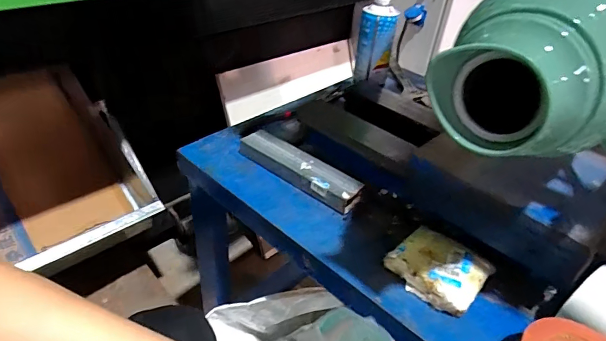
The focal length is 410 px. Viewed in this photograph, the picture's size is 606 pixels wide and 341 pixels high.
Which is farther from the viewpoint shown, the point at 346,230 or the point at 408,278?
the point at 346,230

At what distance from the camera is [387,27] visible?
2.333ft

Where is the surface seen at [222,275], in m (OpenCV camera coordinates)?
(-0.266, 0.349, 1.350)

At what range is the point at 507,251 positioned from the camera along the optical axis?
17.54 inches

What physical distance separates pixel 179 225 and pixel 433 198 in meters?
0.978

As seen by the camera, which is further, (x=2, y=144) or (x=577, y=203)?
(x=2, y=144)

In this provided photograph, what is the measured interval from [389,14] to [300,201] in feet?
1.216

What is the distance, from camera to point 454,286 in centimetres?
44.1

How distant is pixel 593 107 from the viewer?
0.261 m

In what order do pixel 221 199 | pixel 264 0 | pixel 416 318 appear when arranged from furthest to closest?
pixel 264 0, pixel 221 199, pixel 416 318

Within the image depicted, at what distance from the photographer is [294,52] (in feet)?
4.279

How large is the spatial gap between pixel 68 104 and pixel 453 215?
91.7cm

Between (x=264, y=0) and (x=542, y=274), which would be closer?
(x=542, y=274)

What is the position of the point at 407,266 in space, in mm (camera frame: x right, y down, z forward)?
(118, 109, 463)

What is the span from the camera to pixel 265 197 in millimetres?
570

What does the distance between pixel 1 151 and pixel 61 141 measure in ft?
0.611

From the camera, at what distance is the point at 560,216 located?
0.411 metres

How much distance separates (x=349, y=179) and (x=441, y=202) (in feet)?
0.433

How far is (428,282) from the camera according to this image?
44.5 cm

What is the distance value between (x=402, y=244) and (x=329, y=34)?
1.030 metres

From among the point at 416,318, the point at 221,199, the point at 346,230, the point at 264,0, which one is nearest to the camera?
the point at 416,318

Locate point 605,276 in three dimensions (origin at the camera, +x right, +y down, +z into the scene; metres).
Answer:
(0.314, 0.110, 0.423)

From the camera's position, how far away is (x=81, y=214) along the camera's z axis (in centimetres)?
102.1
